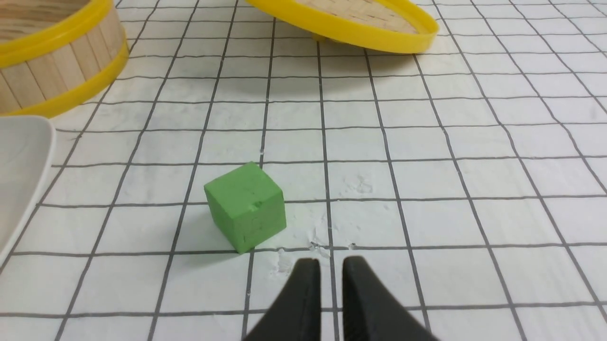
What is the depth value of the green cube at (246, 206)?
0.217 meters
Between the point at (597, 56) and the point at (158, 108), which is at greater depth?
The point at (597, 56)
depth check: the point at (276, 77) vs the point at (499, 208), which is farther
The point at (276, 77)
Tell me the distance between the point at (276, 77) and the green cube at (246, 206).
0.188 meters
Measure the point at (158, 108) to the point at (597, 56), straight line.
0.395 meters
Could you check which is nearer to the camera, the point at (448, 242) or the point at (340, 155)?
The point at (448, 242)
